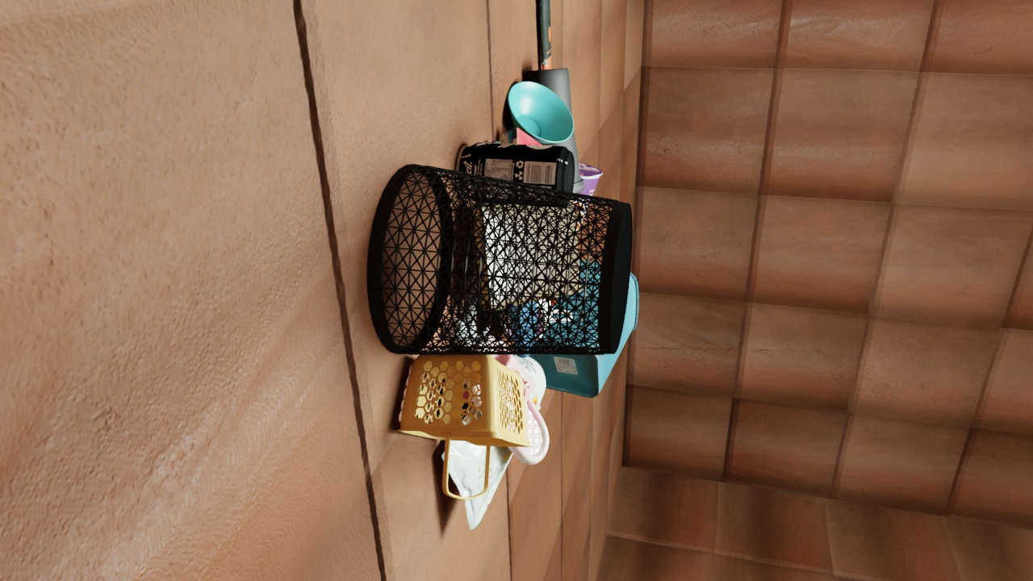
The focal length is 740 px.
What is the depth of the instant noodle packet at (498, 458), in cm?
111.7
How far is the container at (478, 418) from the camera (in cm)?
90.9
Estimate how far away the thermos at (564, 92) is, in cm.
128.7
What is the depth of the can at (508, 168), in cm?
98.4
